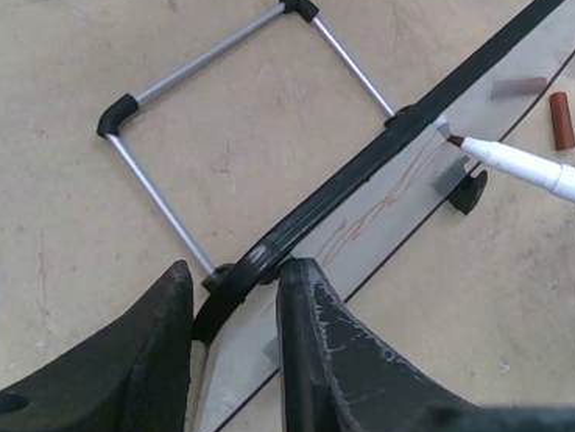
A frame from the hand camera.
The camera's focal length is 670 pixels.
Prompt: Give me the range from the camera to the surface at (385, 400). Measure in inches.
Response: 3.0 in, roughly.

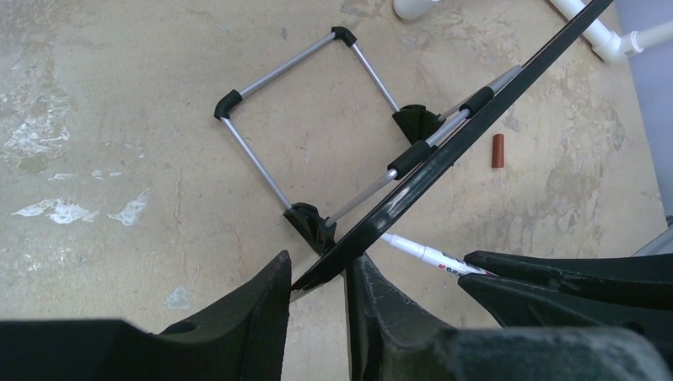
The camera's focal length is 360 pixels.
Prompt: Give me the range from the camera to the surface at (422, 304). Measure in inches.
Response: 14.1 in, roughly.

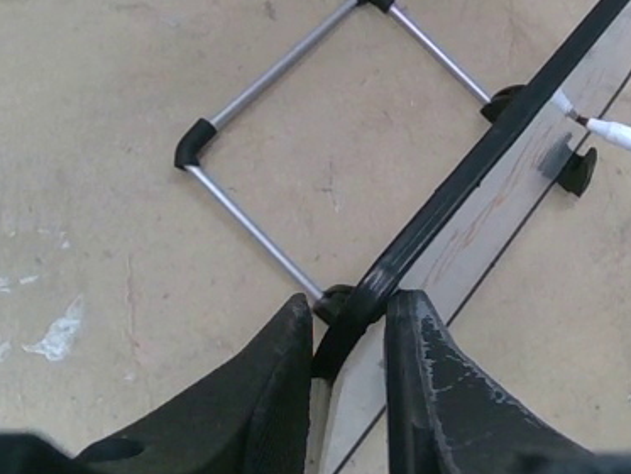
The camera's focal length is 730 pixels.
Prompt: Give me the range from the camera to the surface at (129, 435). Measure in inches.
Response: 3.2 in, roughly.

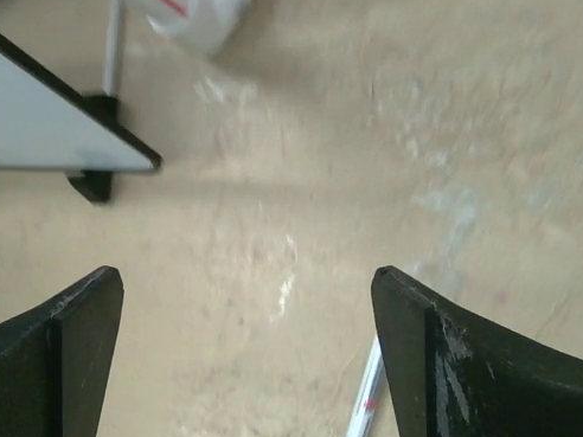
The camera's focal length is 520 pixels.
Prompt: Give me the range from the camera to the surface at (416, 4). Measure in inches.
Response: 10.8 in, roughly.

